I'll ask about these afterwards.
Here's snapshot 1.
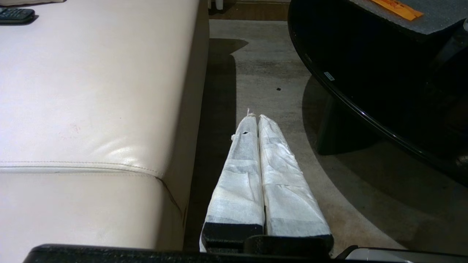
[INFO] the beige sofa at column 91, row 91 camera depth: 16.6 in.
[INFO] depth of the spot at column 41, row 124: 15.0 in.
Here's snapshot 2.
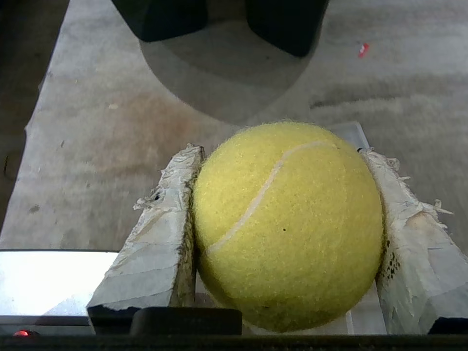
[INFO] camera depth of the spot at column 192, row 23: 40.7 in.
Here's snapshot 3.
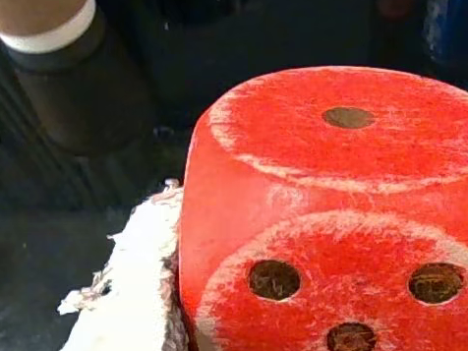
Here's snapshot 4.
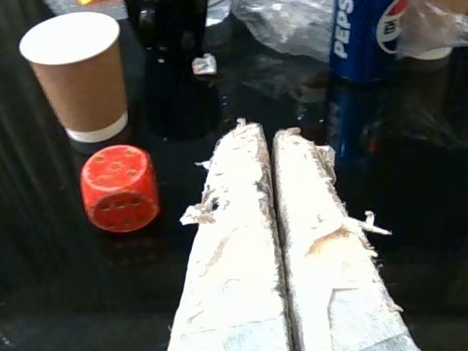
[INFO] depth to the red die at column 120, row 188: 13.7 in.
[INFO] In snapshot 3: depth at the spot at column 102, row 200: 12.2 in.
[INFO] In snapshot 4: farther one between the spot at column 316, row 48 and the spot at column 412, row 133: The spot at column 316, row 48.
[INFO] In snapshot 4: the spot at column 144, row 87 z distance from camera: 20.3 in.
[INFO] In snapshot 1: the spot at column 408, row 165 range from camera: 33.2 in.
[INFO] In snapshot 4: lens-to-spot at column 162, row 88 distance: 20.2 in.
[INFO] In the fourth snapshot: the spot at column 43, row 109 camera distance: 19.7 in.
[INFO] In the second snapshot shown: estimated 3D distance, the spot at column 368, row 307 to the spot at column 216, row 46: 34.2 in.
